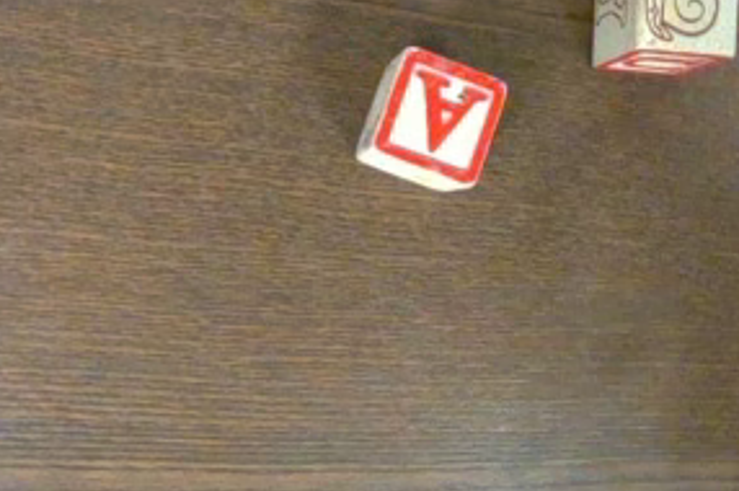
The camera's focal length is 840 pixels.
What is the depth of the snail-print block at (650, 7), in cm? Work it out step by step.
True size ≈ 3.8 cm
Endpoints: (597, 5), (736, 11)
Size in pixels = sqrt((736 - 597)^2 + (11 - 5)^2) = 139 px
Depth = focal length * true size / size in pixels = 840 * 3.8 / 139 = 23.0 cm
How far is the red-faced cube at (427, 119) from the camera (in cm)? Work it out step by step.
True size ≈ 3.3 cm
Endpoints: (374, 100), (488, 141)
Size in pixels = sqrt((488 - 374)^2 + (141 - 100)^2) = 121 px
Depth = focal length * true size / size in pixels = 840 * 3.3 / 121 = 22.9 cm
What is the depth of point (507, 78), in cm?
25.9
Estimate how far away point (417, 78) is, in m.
0.223
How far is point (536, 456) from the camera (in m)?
0.261
